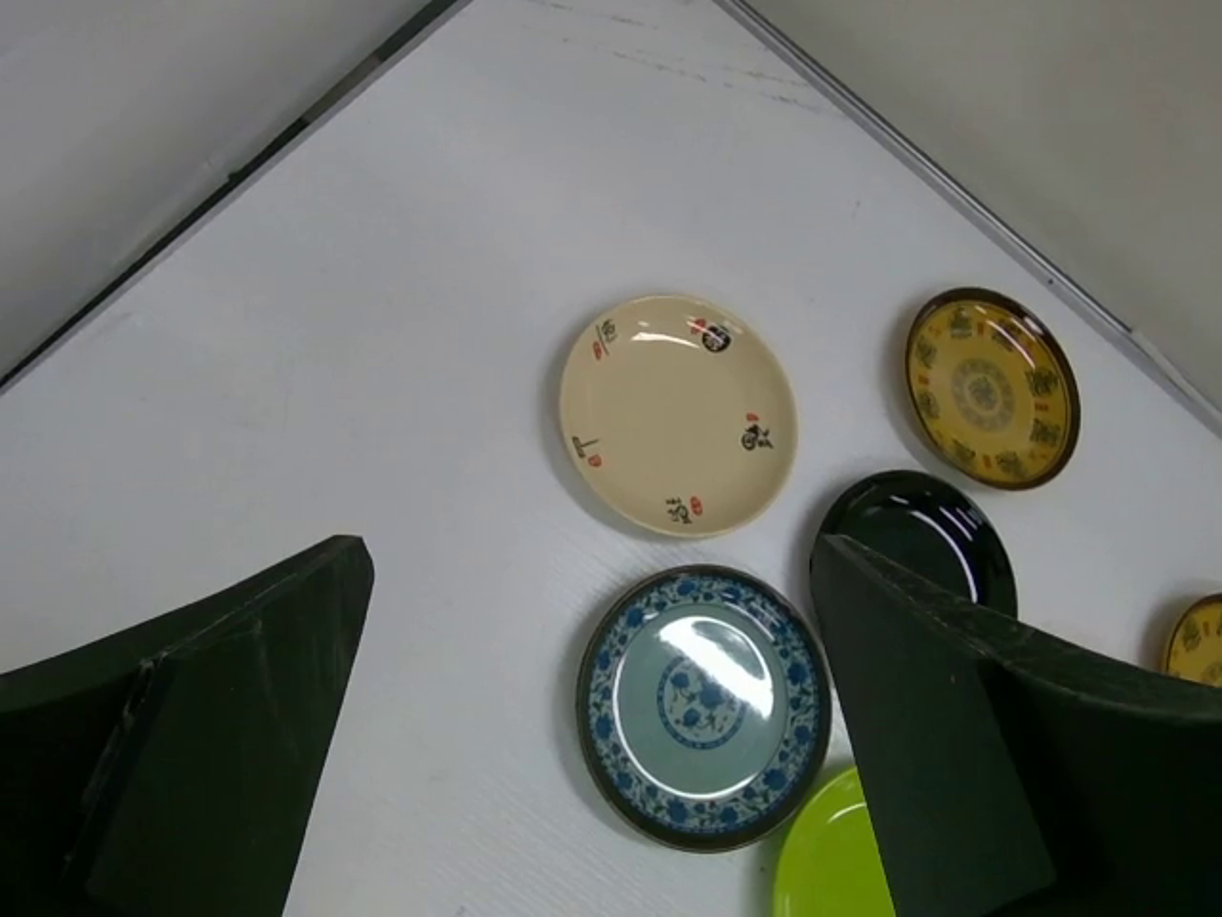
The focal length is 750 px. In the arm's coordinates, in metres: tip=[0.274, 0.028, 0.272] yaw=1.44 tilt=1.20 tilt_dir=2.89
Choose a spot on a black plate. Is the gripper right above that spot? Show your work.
Black plate: at (909, 516)
Going straight down, the gripper lands at: (458, 641)
Offset right in the image ≈ 0.283 m
Offset up in the image ≈ 0.083 m
Image right, in the arm's axes = (cos(yaw), sin(yaw)) = (cos(1.44), sin(1.44)) = (0.130, 0.991)
Image up, in the arm's axes = (-sin(yaw), cos(yaw)) = (-0.991, 0.130)
Move = offset right × image right + offset up × image up = 0.283 × (0.130, 0.991) + 0.083 × (-0.991, 0.130) = (-0.045, 0.291) m
Target = tip + move = (0.274, 0.028) + (-0.045, 0.291) = (0.229, 0.319) m
Distance to move = √((-0.045)² + 0.291²) = 0.294 m
Lined up (within 0.02 m)? 0.294 ≥ 0.02, so no
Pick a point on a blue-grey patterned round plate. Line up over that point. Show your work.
Blue-grey patterned round plate: at (701, 686)
Going straight down, the gripper lands at: (458, 641)
Offset right in the image ≈ 0.136 m
Offset up in the image ≈ -0.023 m
Image right, in the arm's axes = (cos(yaw), sin(yaw)) = (cos(1.44), sin(1.44)) = (0.130, 0.991)
Image up, in the arm's axes = (-sin(yaw), cos(yaw)) = (-0.991, 0.130)
Move = offset right × image right + offset up × image up = 0.136 × (0.130, 0.991) + (-0.023) × (-0.991, 0.130) = (0.040, 0.132) m
Target = tip + move = (0.274, 0.028) + (0.040, 0.132) = (0.314, 0.160) m
Distance to move = √(0.040² + 0.132²) = 0.138 m
Already lined up (within 0.02 m)? 0.138 ≥ 0.02, so no
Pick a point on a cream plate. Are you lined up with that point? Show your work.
Cream plate: at (676, 400)
Going straight down, the gripper lands at: (458, 641)
Offset right in the image ≈ 0.124 m
Offset up in the image ≈ 0.146 m
Image right, in the arm's axes = (cos(yaw), sin(yaw)) = (cos(1.44), sin(1.44)) = (0.130, 0.991)
Image up, in the arm's axes = (-sin(yaw), cos(yaw)) = (-0.991, 0.130)
Move = offset right × image right + offset up × image up = 0.124 × (0.130, 0.991) + 0.146 × (-0.991, 0.130) = (-0.129, 0.142) m
Target = tip + move = (0.274, 0.028) + (-0.129, 0.142) = (0.145, 0.170) m
Distance to move = √((-0.129)² + 0.142²) = 0.192 m
Lined up (within 0.02 m)? 0.192 ≥ 0.02, so no
